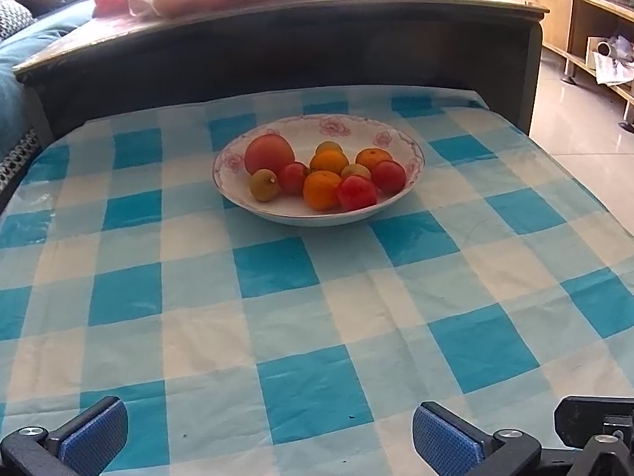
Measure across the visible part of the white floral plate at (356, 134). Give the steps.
True size ≈ 17.8 cm
Edge pixels: (213, 170), (421, 170)
Size in pixels = 421 - 213 = 208 px
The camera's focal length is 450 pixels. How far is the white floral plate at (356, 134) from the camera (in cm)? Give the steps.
Depth = focal length × true size / size in pixels = 450 × 17.8 / 208 = 38.5 cm
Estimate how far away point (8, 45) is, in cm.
60.2
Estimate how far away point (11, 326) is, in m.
0.297
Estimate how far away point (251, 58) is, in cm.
44.0
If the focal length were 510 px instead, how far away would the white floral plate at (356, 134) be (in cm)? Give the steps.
Depth = focal length × true size / size in pixels = 510 × 17.8 / 208 = 43.6 cm
